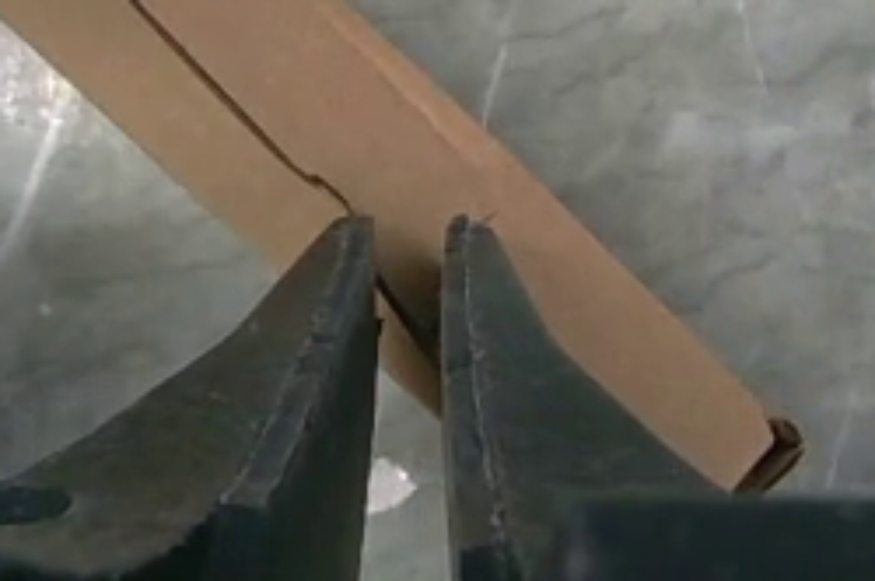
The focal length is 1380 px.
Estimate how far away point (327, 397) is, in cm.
10.6
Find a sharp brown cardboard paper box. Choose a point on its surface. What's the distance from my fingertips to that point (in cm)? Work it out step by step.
Where the fingertips would meet: pixel (406, 261), depth: about 14.9 cm
Sharp brown cardboard paper box: pixel (162, 1), depth: about 15.8 cm
Forward = object depth - fingertip depth = 15.8 - 14.9 = 0.9 cm
Right of the fingertips: about -2.8 cm
Down from the fingertips: about -2.9 cm
Straight-line distance = sqrt(forward^2 + right^2 + down^2) = sqrt(0.9^2 + (-2.8)^2 + (-2.9)^2) = 4.1 cm
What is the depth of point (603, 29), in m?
0.245
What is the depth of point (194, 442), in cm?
8.9
